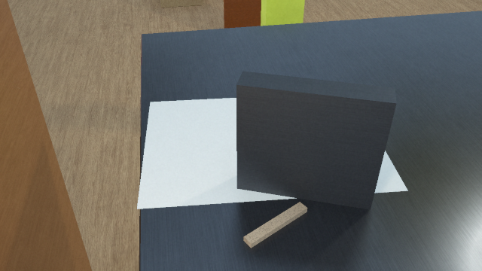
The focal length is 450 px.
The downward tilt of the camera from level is 36 degrees.
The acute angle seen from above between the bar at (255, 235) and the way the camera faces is 51 degrees.
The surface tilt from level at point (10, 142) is 90 degrees.
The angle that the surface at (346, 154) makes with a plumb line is 0 degrees.
